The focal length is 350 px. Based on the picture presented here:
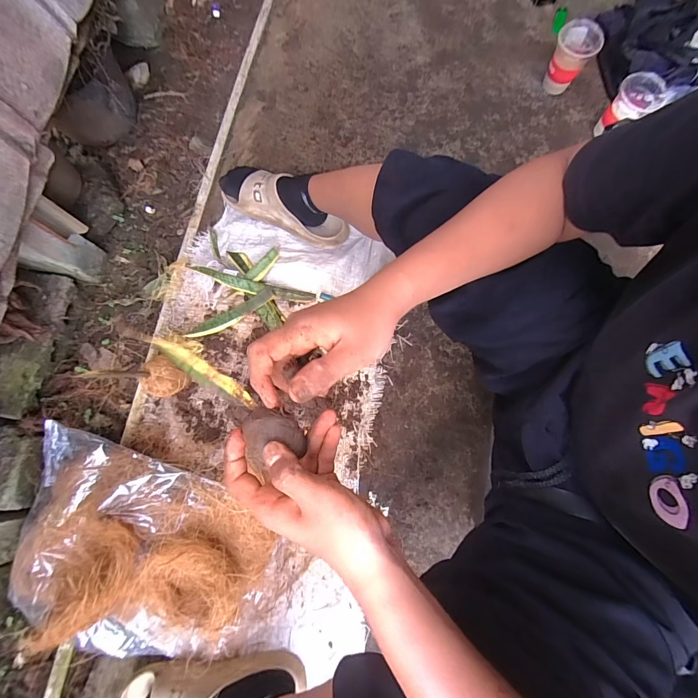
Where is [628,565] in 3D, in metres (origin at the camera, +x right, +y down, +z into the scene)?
(0.272, 0.211, 0.346)

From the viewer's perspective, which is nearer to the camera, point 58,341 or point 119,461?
point 119,461

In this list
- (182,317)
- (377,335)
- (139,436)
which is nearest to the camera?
(377,335)

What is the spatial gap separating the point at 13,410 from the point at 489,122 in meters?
1.196

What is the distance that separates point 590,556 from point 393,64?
1078mm

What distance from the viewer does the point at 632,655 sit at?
305mm

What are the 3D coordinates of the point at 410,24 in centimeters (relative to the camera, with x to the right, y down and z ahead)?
(16.0, -84.7, 92.8)

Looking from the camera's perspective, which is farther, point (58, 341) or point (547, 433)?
point (58, 341)

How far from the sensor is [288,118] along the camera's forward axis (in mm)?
865

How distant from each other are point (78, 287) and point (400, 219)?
0.710m

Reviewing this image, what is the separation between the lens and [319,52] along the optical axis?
899 millimetres

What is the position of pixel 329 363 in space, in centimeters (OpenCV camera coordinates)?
(-1.4, 1.1, 26.4)

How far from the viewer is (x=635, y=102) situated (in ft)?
2.439

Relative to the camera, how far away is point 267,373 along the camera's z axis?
9.84 inches

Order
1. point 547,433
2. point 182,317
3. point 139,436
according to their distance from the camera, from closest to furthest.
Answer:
point 547,433, point 139,436, point 182,317

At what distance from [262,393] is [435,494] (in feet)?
1.729

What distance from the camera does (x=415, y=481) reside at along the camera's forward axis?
66.7cm

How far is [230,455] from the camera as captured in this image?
0.893ft

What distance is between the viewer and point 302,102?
0.879 m

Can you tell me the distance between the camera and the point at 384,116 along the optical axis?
0.867 meters

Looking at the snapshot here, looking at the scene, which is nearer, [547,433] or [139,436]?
[547,433]

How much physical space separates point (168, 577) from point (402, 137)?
1.017 metres

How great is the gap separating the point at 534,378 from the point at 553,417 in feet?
0.245
